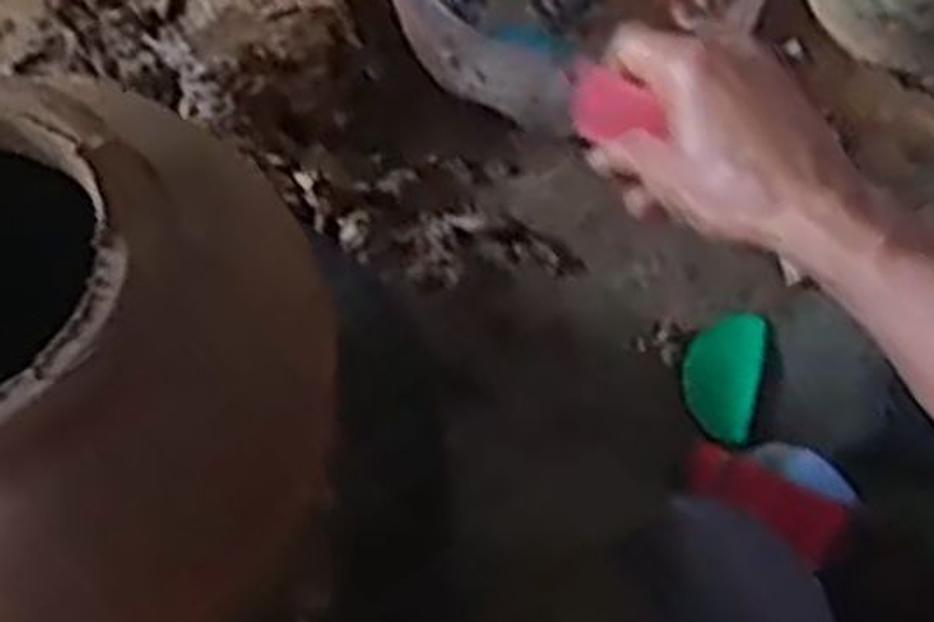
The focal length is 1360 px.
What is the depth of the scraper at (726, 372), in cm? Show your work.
Edges: (749, 312), (718, 442)
True size: about 8.4 cm
Apparent size = sqrt((749 - 718)^2 + (442 - 312)^2) = 134 px
Depth = focal length * true size / apparent size = 1360 * 8.4 / 134 = 85.3 cm
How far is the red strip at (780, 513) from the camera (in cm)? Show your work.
Edges: (700, 443), (845, 536)
True size: about 10.2 cm
Apparent size = sqrt((845 - 700)^2 + (536 - 443)^2) = 172 px
Depth = focal length * true size / apparent size = 1360 * 10.2 / 172 = 80.7 cm
